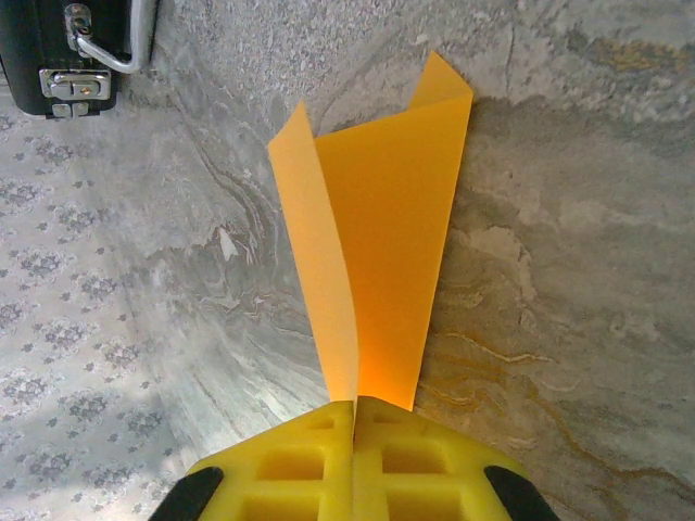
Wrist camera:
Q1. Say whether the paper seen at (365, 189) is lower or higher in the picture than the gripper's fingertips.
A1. Higher

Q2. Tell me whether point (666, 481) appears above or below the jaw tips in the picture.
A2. Below

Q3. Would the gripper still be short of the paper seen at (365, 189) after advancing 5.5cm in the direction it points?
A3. No

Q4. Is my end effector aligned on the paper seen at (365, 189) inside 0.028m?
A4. No

